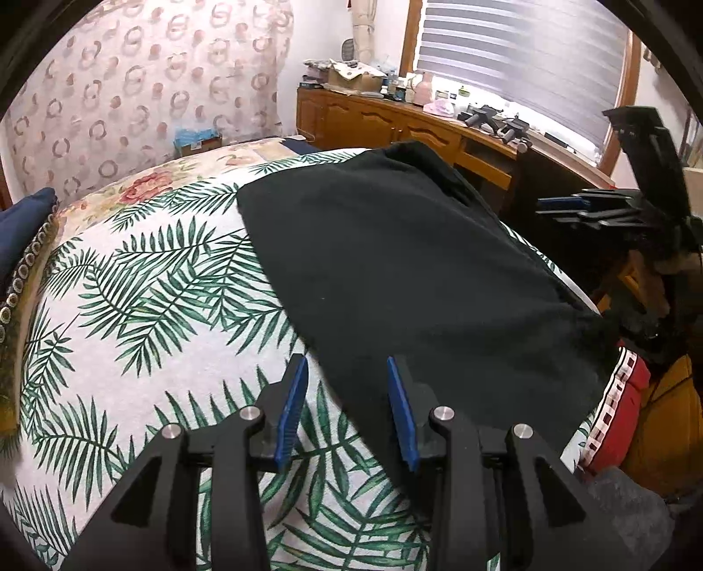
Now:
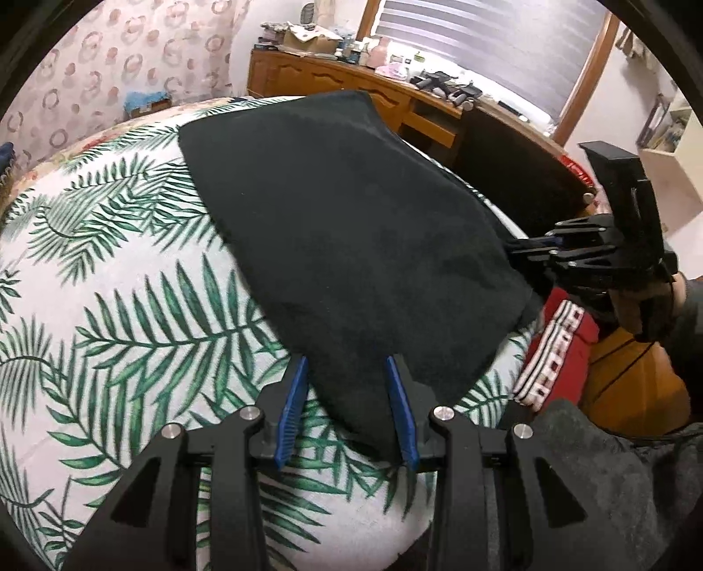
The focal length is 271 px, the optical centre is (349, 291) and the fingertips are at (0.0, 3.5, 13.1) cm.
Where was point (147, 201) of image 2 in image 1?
[213, 285]
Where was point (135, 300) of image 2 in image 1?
[213, 408]
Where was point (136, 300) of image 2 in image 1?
[215, 408]
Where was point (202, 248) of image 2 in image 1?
[283, 353]
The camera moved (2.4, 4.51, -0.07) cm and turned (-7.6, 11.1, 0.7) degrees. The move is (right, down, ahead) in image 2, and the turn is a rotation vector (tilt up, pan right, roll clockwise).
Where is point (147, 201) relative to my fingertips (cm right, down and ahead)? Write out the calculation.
In image 1: (213, 285)
Lens distortion: too large to triangulate
Depth ≈ 16.3 cm
Right of the camera ≈ -16.2 cm
Down from the camera ≈ -7.2 cm
From the fingertips = (right, down, depth) − fingertips = (-16.2, -7.2, 16.3) − (0.0, 3.5, 13.1) = (-16.2, -10.7, 3.2) cm
Between the fingers? no
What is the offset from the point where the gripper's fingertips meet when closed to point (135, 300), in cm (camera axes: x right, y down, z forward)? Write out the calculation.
In image 1: (213, 408)
Lens distortion: too large to triangulate
Depth ≈ 12.0 cm
Right of the camera ≈ -12.4 cm
Down from the camera ≈ 0.5 cm
From the fingertips = (right, down, depth) − fingertips = (-12.4, 0.5, 12.0) − (0.0, 3.5, 13.1) = (-12.4, -3.0, -1.1) cm
Between the fingers? no
